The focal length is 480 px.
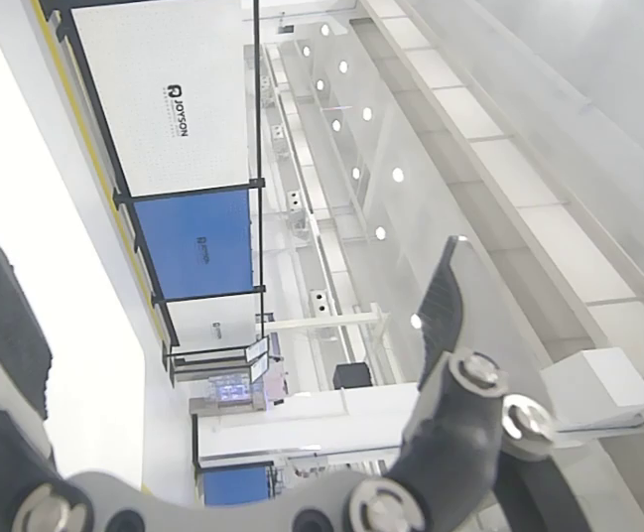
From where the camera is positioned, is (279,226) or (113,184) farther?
(279,226)

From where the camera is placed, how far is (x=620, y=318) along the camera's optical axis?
4.205 m

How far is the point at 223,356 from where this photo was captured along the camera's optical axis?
4604mm

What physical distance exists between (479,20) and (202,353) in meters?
4.648

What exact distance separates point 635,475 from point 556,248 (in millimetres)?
1812

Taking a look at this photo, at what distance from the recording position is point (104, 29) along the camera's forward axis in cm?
199.3

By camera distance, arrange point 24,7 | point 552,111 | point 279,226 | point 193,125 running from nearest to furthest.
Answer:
point 24,7, point 193,125, point 552,111, point 279,226

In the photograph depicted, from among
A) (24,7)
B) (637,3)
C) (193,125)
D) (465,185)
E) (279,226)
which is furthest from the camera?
(279,226)

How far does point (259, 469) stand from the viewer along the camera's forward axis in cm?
488.6

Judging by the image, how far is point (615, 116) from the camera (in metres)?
4.186

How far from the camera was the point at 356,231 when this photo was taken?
6.882 m

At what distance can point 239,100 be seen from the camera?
245.6 centimetres

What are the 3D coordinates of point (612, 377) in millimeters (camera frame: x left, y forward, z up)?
(-1961, 3754, -740)

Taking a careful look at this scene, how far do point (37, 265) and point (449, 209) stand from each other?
536.4 centimetres

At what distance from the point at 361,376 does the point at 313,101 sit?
4.454 m

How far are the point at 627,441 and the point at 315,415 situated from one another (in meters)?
2.526

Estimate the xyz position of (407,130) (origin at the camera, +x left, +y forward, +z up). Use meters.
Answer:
(-1.037, 5.828, 1.702)

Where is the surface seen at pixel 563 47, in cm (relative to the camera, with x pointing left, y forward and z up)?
(-212.1, 441.5, 199.2)

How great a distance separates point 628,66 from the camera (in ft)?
13.063

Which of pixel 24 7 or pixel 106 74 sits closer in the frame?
pixel 24 7

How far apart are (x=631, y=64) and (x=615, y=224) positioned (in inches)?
51.41

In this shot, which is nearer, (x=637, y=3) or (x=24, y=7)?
(x=24, y=7)

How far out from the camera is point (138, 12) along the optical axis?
197.2 centimetres
